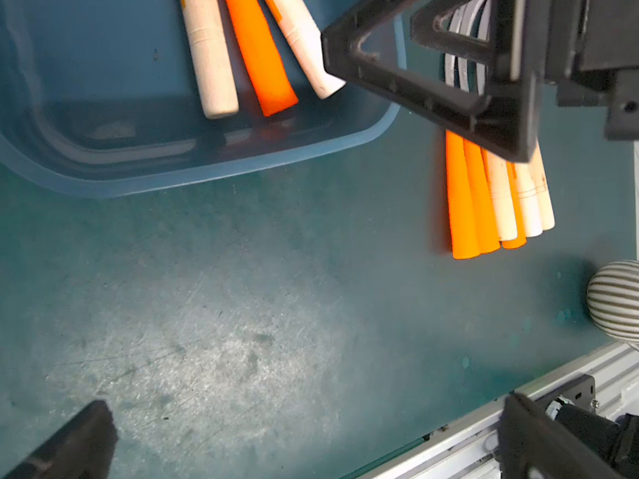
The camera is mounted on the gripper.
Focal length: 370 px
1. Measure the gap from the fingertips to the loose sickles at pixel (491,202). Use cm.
35.8 cm in a straight line.
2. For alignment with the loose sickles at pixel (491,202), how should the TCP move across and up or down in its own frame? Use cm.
Move the gripper 20.3 cm to the right and 6.8 cm down.
